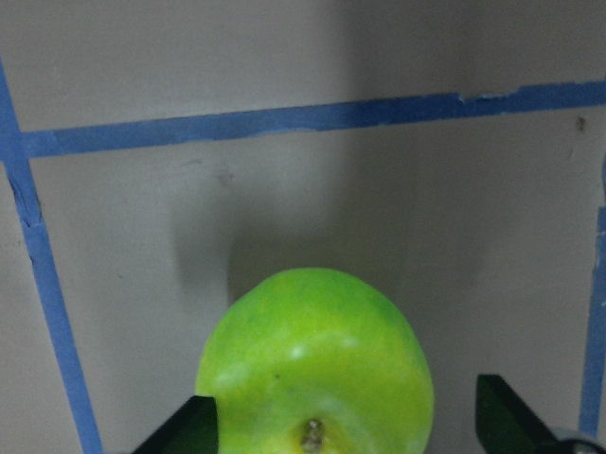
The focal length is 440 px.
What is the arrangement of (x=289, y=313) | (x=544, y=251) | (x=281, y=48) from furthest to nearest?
(x=544, y=251)
(x=281, y=48)
(x=289, y=313)

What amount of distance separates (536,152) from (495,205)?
26 mm

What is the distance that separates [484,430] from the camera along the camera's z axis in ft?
0.457

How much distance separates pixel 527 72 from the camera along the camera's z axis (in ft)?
0.547

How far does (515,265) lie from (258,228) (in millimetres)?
111

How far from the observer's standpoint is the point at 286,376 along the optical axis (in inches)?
5.15

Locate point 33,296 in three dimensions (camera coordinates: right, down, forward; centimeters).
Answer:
(-11.7, 2.9, 18.8)

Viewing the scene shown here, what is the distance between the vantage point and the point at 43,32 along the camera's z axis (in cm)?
15.9

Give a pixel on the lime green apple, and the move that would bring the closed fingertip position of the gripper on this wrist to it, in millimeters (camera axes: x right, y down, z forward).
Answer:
[317,363], offset (-9, -17, -28)

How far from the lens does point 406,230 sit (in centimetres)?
18.3

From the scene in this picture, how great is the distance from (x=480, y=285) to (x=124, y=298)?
0.505ft

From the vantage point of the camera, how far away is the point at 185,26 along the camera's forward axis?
160 mm

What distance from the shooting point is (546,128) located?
17.3cm

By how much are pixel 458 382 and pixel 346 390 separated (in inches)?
3.76

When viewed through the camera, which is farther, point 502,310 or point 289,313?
point 502,310

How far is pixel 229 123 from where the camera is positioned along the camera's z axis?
0.169 m

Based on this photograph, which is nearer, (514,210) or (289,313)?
(289,313)

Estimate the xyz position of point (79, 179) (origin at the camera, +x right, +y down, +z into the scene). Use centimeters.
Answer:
(-9.0, -2.0, 17.4)
